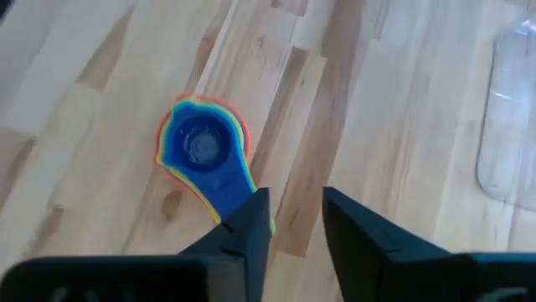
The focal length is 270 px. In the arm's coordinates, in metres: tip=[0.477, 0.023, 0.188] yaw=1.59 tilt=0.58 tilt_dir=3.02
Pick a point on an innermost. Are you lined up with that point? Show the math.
Innermost: at (201, 147)
Spot straight below the gripper: (267, 206)
Error right in the picture ≈ -0.063 m
Error up in the picture ≈ 0.051 m
Picture right, in the arm's axes = (cos(yaw), sin(yaw)) = (cos(1.59), sin(1.59)) = (-0.019, 1.000)
Picture up, in the arm's axes = (-sin(yaw), cos(yaw)) = (-1.000, -0.019)
Move = error right · picture right + error up · picture up = -0.063 · (-0.019, 1.000) + 0.051 · (-1.000, -0.019) = (-0.050, -0.064) m
Target = tip + move = (0.477, 0.023) + (-0.050, -0.064) = (0.427, -0.041) m
Distance to move = √((-0.050)² + (-0.064)²) = 0.081 m
Lined up (within 0.02 m)? 0.081 ≥ 0.02, so no
